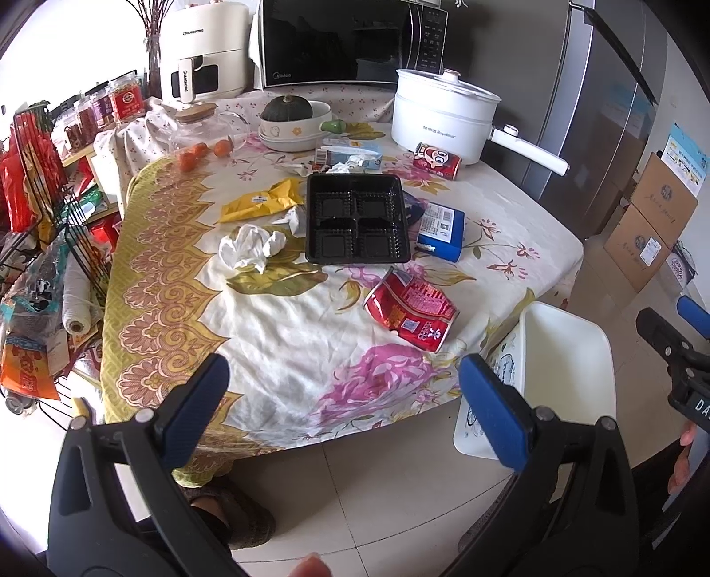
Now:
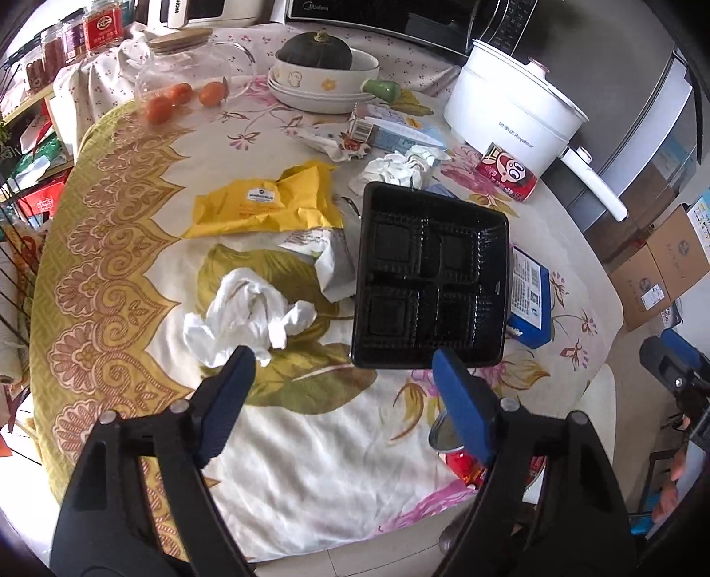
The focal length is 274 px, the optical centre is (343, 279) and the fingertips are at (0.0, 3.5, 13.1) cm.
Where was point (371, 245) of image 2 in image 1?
[318, 208]
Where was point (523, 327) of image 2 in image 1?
[434, 243]
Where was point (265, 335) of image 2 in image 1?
[262, 255]
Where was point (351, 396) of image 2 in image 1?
[311, 286]
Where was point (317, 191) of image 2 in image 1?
[289, 189]
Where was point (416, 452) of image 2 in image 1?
[356, 318]
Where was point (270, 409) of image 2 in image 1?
[263, 295]
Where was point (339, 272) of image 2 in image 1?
[302, 224]
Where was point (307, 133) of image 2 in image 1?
[286, 164]
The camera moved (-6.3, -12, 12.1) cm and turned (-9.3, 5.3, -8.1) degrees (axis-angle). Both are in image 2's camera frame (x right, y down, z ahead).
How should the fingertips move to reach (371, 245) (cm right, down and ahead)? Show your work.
Match in image 1: (318, 208)
Lens distortion: small
Corrected for the turn = (318, 208) rotated by (9.3, -5.3, 8.1) degrees = (304, 152)
Parallax in y = 152 - 245 = -93 px
Pixels from centre = 152 - 279 = -127 px
Depth = (focal length × move down - pixels from centre × move ahead) / parallax = (274 × (-12) - (-127) × 12.1) / (-93) = (-3288 - (-1536.7)) / (-93) = -1751.3 / (-93) = 18.8 cm
Right of the camera = (x - centre x) × depth / focal length = (371 - 343) × 18.8 / 274 = 1.9 cm
Down from the camera = (y - centre y) × depth / focal length = (245 - 279) × 18.8 / 274 = -2.3 cm
From the fingertips = (right, down, depth) - fingertips = (1.9, -2.3, 18.8) - (0.0, 3.5, 13.1) = (1.9, -5.8, 5.7) cm
Would closing now pinch that exact spot? no
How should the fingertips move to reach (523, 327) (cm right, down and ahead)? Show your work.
Match in image 1: (434, 243)
Lens distortion: too large to triangulate
Estimated depth ≈ 18.9 cm
Right of the camera ≈ 15.0 cm
Down from the camera ≈ 4.0 cm
From the fingertips = (right, down, depth) - fingertips = (15.0, 4.0, 18.9) - (0.0, 3.5, 13.1) = (15.0, 0.5, 5.8) cm
Would closing now pinch that exact spot? no
